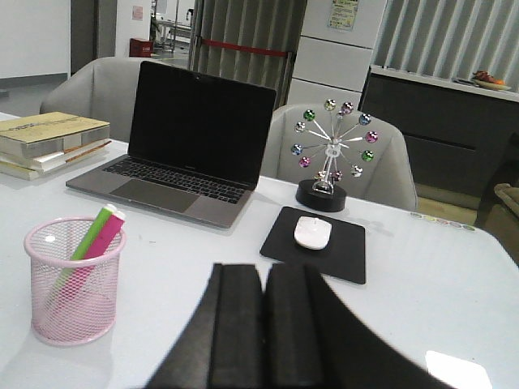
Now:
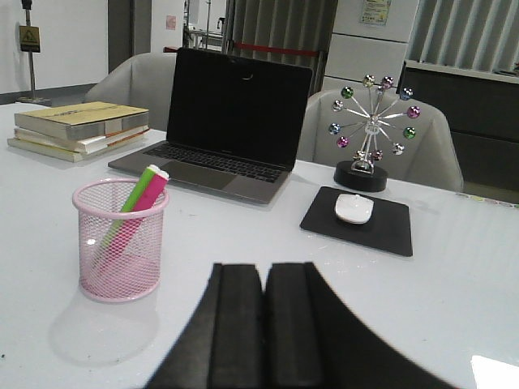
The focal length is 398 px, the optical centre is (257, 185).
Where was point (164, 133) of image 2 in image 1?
[126, 145]
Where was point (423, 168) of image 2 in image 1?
[381, 186]
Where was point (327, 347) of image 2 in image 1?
on the gripper
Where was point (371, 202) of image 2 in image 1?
[329, 226]
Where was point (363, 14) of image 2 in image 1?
[331, 19]
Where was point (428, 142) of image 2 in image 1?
[386, 160]
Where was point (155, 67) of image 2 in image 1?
[118, 71]
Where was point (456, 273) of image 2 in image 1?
[404, 301]
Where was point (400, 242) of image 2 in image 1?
[354, 268]
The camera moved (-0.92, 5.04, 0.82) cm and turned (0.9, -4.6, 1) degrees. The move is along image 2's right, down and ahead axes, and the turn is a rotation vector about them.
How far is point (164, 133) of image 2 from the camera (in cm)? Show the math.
Match in image 1: (126, 145)
Lens distortion: small
Corrected for the turn = (126, 145) rotated by (-0.9, 4.6, -1) degrees = (160, 154)
Disparity in y = 154 − 133 = 21 px
Pixels from centre = 154 − 185 = -31 px
Depth = (focal length × move down − pixels from centre × move ahead) / disparity = (398 × 5.04 − (-31) × 0.82) / 21 = (2005.92 − (-25.42)) / 21 = 2031.34 / 21 = 96.7 cm
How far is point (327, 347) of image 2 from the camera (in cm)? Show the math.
Match in image 1: it moves with the camera, so can't triangulate
Depth ≈ 8.0 cm
